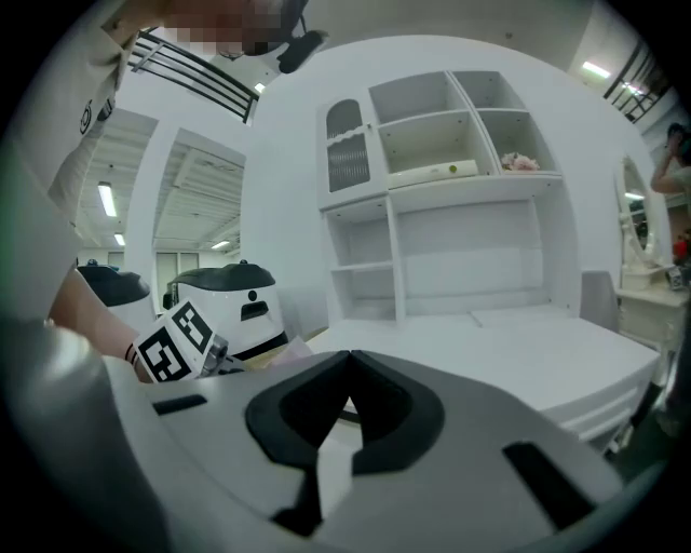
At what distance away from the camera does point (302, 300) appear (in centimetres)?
106.3

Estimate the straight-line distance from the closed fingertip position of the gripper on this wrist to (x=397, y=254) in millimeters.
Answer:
506

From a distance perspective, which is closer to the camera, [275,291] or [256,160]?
[275,291]

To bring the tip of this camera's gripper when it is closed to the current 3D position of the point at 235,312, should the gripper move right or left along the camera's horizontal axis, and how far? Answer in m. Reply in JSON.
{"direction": "left", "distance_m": 0.498}

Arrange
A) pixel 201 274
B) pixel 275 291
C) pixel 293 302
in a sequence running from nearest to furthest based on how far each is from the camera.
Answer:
pixel 201 274, pixel 275 291, pixel 293 302

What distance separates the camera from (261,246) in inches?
49.24

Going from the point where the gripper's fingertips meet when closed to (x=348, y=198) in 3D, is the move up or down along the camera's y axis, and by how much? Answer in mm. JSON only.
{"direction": "up", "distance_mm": 345}

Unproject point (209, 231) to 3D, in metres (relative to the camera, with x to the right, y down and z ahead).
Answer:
(-4.084, -1.237, 3.918)

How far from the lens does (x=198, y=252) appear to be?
14.118 ft

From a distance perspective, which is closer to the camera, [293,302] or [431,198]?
[431,198]

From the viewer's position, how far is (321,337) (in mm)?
577

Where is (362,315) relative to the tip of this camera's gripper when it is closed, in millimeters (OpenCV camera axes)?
(79, 159, 685)

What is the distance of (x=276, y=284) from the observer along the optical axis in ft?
3.850

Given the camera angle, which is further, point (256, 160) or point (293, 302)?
point (256, 160)

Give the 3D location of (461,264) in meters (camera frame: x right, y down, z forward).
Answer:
(0.518, -0.042, 0.654)

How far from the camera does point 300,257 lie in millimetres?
1054

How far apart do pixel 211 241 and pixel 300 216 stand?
5.242 metres

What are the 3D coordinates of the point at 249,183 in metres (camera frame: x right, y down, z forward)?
(-0.968, -0.896, 1.355)

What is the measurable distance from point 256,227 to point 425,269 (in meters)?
1.348

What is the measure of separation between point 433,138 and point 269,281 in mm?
1114

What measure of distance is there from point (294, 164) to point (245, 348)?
1.239m

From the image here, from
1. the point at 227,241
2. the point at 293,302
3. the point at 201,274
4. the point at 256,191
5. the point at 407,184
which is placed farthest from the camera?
the point at 227,241

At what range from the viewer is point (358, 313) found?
0.825 meters

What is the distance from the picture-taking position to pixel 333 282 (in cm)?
67.6

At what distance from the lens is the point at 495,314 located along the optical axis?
1.736 feet

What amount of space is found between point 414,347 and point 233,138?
2355 millimetres

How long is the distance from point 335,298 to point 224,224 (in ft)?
15.316
